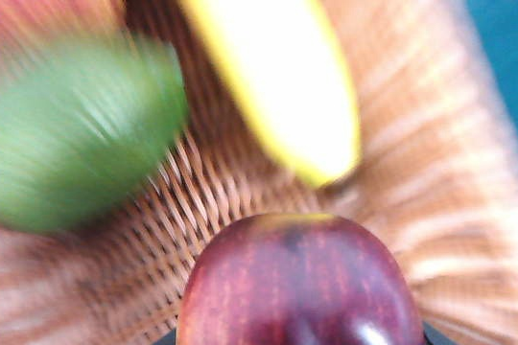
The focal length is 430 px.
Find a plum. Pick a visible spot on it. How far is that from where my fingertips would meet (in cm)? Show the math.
Where the fingertips would meet: at (306, 335), depth ~ 12.3 cm
Plum: at (300, 336), depth ~ 8.7 cm
Forward = object depth - fingertip depth = 8.7 - 12.3 = -3.6 cm
Right of the fingertips ~ -0.1 cm
Down from the fingertips ~ -0.8 cm
Distance = sqrt(forward**2 + right**2 + down**2) = sqrt((-3.6)**2 + (-0.1)**2 + (-0.8)**2) = 3.7 cm
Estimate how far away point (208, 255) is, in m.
0.104
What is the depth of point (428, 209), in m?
0.169
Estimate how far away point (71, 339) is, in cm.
17.5
